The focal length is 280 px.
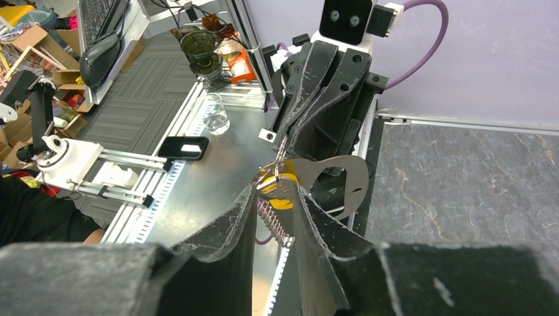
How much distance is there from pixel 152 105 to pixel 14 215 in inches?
61.54

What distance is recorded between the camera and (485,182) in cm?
56.8

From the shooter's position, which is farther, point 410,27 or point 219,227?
point 410,27

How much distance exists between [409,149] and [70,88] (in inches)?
109.40

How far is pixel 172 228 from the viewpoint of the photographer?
0.68 metres

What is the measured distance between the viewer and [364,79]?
9.11 inches

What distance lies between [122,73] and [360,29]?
295.3 cm

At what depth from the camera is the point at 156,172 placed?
79.0 cm

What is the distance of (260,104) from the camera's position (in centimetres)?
83.9

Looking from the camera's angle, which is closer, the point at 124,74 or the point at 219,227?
the point at 219,227

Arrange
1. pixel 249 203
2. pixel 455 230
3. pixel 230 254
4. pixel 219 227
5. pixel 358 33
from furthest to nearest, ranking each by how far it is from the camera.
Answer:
pixel 455 230, pixel 358 33, pixel 249 203, pixel 219 227, pixel 230 254

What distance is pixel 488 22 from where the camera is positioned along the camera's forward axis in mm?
502

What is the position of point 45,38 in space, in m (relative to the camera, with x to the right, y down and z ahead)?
(-2.018, -1.041, 2.435)

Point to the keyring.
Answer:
(271, 223)

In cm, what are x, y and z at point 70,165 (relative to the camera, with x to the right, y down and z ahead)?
(-58.9, 2.0, 79.8)

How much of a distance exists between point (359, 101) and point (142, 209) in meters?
0.67

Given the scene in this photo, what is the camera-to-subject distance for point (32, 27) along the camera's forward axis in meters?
2.38

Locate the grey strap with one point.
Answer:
(347, 178)

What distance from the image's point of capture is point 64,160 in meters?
0.79
